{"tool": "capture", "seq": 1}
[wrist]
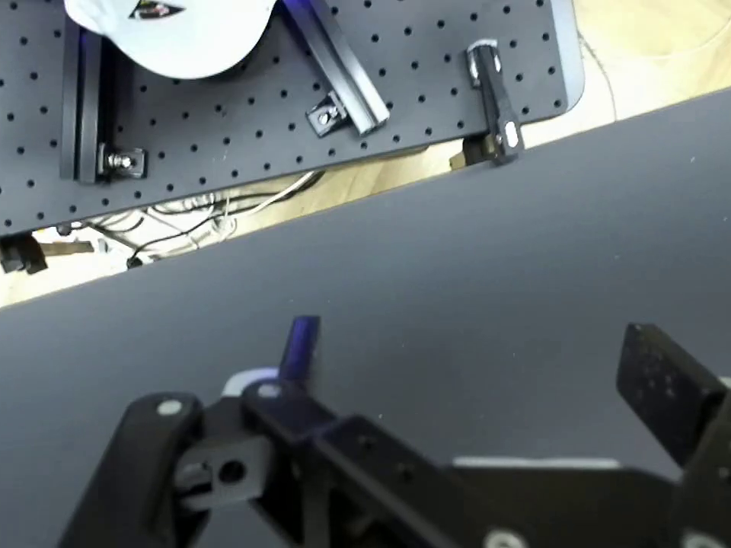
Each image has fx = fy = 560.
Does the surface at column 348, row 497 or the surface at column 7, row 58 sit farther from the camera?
surface at column 7, row 58
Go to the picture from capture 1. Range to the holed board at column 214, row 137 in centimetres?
52.9
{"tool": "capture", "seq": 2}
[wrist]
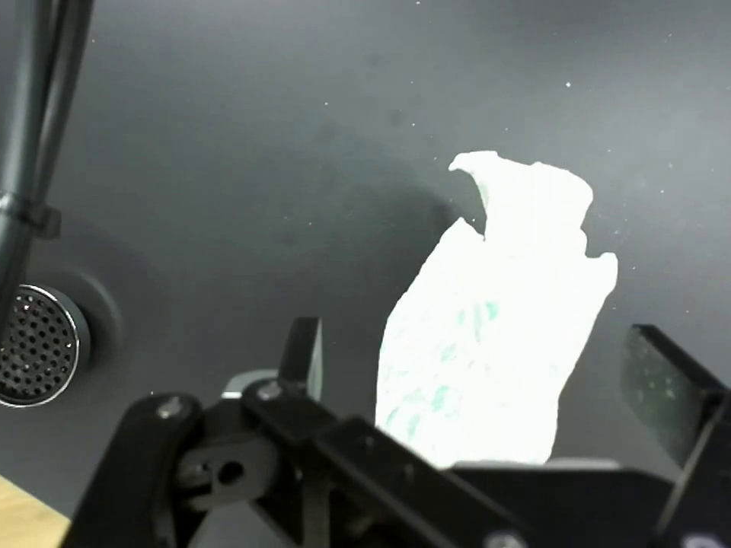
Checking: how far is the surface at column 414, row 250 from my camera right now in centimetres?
41.1
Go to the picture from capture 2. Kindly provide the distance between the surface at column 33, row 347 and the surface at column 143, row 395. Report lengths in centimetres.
8.5
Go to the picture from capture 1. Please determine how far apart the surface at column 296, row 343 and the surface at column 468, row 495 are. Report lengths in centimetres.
7.1
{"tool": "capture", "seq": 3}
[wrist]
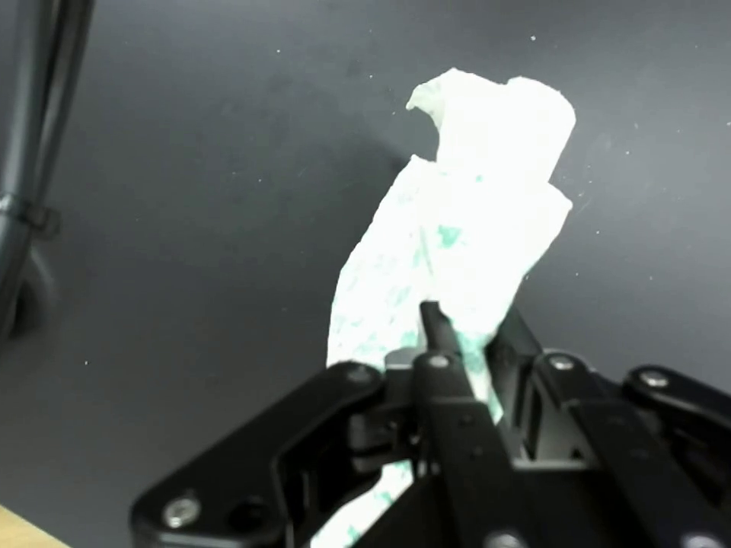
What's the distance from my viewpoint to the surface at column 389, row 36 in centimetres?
37.8
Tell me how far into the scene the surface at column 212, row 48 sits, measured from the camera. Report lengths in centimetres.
38.2
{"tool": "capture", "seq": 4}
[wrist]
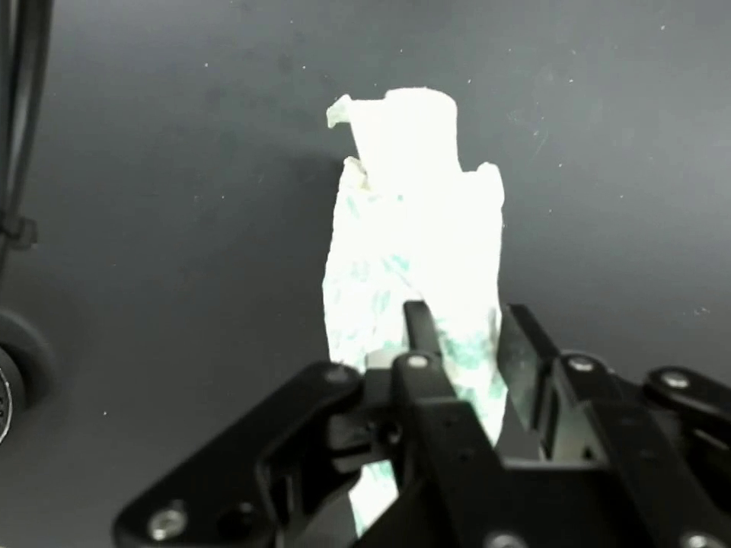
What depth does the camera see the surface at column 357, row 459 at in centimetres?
12.1
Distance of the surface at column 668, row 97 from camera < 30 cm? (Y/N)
N.
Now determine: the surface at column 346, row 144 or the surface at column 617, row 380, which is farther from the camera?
surface at column 346, row 144
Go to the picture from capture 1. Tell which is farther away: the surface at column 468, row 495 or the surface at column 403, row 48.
surface at column 403, row 48
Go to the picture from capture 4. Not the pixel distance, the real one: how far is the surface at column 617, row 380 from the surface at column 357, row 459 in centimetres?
6.0
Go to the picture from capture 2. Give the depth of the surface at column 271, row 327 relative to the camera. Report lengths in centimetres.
42.6
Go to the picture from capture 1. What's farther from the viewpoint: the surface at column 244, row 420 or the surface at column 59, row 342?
surface at column 59, row 342
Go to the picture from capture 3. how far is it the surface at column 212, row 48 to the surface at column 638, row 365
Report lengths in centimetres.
36.9
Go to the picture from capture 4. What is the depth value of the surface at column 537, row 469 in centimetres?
9.5
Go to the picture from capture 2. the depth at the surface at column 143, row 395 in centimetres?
43.9
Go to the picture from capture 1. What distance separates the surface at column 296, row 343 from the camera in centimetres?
13.9
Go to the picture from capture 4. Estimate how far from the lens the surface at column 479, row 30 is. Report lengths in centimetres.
37.6
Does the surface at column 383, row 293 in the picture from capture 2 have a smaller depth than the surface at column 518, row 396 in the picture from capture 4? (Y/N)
N.
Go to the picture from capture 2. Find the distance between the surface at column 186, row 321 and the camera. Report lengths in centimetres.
43.0
